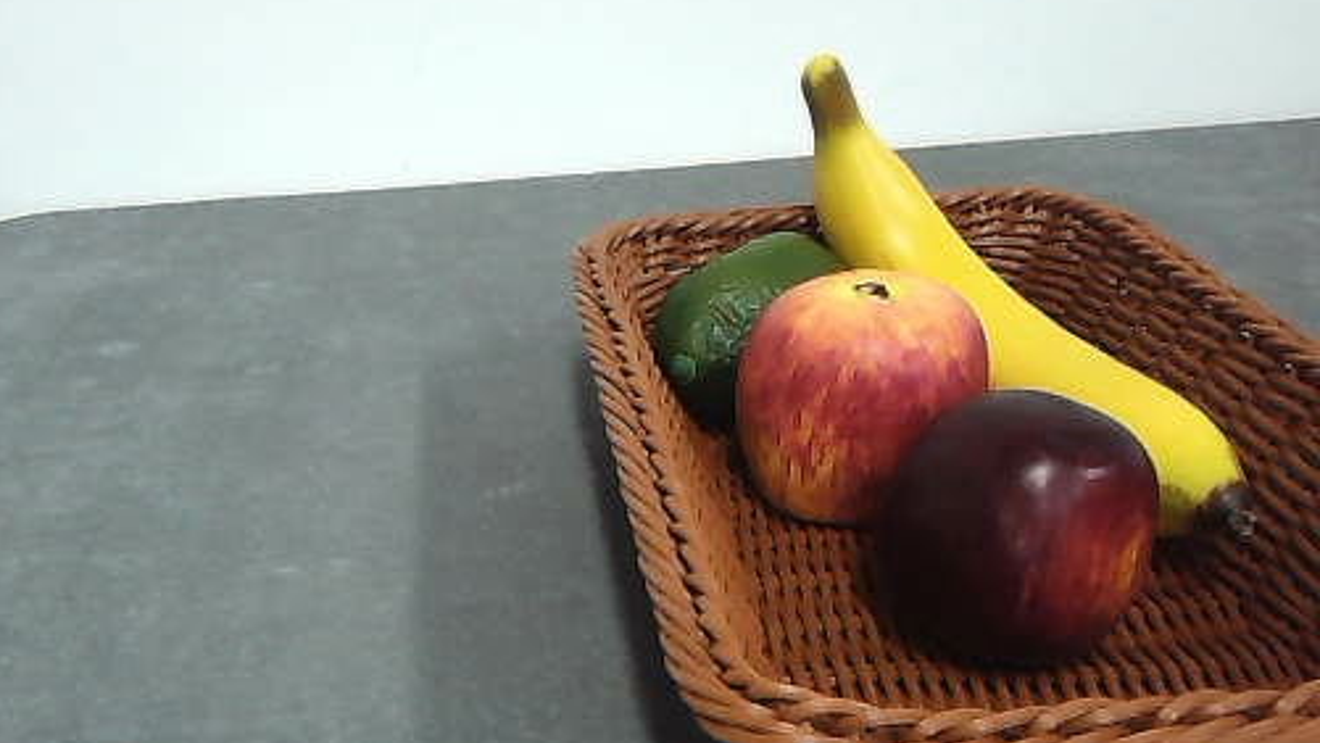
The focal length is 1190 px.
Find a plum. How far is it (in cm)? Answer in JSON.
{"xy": [1018, 525], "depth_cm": 26.7}
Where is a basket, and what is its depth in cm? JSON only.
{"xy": [741, 649], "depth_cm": 23.2}
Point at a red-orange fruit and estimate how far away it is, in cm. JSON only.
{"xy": [857, 391], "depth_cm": 31.9}
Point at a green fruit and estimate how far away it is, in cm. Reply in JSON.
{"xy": [736, 309], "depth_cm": 38.3}
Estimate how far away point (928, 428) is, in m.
0.303
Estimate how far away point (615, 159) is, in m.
0.710
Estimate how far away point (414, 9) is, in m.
0.655
